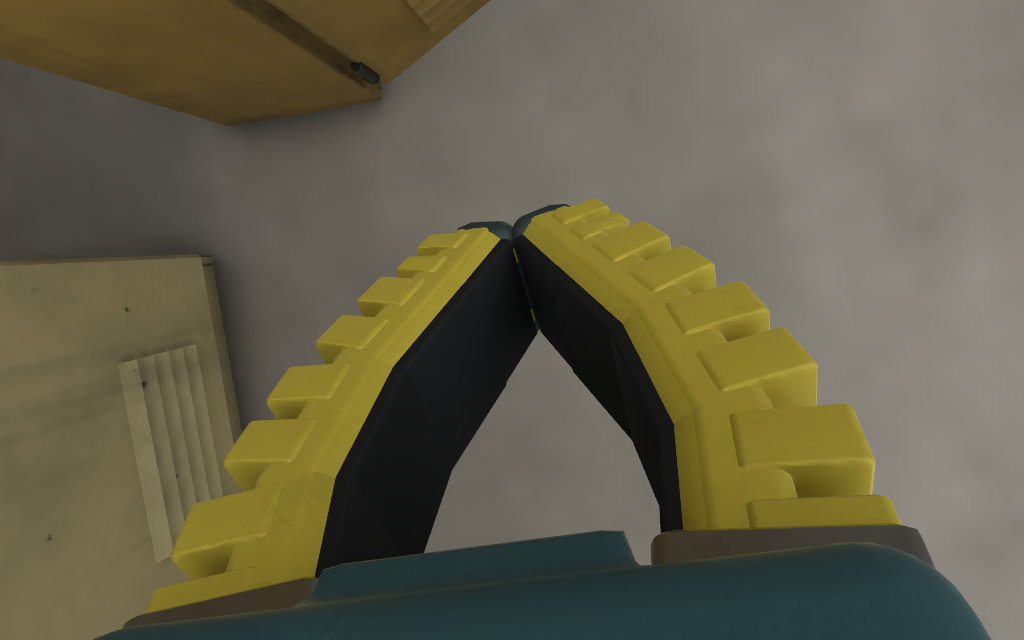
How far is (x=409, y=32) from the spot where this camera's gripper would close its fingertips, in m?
0.534

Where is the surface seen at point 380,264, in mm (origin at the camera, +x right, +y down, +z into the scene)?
(-158, -67, 747)

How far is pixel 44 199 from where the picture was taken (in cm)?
80.3

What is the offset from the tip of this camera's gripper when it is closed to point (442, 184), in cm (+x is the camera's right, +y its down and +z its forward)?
(-8.4, -14.8, 58.4)

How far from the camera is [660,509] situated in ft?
0.223

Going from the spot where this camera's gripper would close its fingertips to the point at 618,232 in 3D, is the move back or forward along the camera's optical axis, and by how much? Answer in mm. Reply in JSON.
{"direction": "back", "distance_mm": 27}

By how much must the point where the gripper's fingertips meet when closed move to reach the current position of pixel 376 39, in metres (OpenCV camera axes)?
(-0.127, -0.246, 0.427)

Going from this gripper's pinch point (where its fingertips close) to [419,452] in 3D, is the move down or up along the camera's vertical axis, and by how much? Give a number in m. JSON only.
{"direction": "down", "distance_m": 0.032}

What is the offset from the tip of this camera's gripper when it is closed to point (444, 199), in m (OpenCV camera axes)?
(-0.082, -0.131, 0.585)

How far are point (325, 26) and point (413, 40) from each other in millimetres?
131

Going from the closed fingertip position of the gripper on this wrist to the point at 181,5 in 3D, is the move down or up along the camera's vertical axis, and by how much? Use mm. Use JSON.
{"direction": "up", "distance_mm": 202}

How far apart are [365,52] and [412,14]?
5.5cm

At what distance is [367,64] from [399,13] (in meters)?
0.066

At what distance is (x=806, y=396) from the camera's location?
3.08 inches

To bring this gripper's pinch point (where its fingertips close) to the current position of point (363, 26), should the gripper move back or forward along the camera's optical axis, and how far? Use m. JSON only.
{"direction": "forward", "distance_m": 0.394}

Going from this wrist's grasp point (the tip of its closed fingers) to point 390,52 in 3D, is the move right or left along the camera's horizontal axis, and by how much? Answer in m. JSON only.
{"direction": "left", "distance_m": 0.122}

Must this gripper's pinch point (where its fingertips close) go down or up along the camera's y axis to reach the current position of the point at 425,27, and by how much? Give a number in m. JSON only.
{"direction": "up", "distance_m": 0.275}

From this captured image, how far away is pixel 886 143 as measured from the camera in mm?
649

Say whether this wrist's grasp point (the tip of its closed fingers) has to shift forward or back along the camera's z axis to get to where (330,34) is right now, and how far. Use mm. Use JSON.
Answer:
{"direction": "forward", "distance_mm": 374}

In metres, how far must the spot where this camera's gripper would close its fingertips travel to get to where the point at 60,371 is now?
0.548
